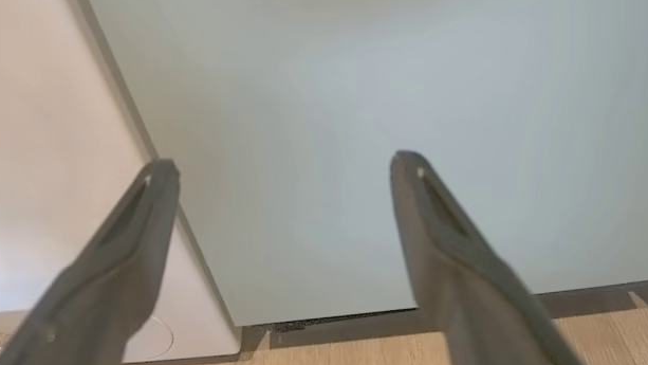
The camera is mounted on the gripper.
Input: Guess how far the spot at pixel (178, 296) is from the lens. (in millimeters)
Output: roughly 482 mm
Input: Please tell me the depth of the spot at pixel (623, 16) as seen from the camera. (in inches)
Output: roughly 11.8 in
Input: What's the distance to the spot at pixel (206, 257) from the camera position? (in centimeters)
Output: roughly 44.0 cm
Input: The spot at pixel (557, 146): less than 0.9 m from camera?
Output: yes
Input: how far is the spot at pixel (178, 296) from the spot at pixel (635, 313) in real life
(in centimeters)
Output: roughly 46.2 cm
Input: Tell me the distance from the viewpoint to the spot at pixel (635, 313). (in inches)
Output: roughly 22.3 in
